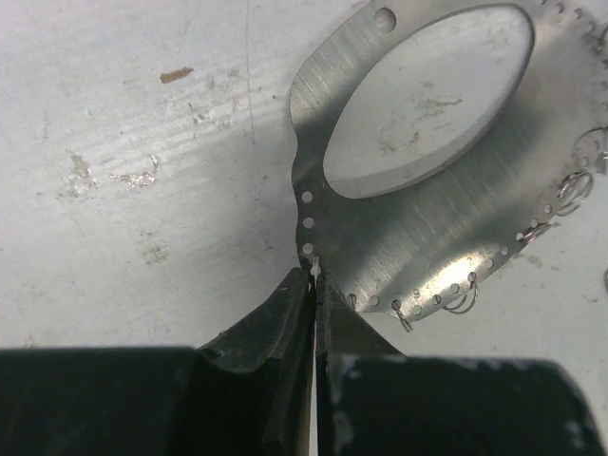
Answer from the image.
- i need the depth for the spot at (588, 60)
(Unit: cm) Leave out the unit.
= 17.9
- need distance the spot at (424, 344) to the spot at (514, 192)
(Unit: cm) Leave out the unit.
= 8.4
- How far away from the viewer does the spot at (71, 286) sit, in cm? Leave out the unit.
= 17.1
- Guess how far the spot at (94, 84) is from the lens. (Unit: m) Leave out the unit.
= 0.158
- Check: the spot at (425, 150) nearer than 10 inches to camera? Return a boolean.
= True
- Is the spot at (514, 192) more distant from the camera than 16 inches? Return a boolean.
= False
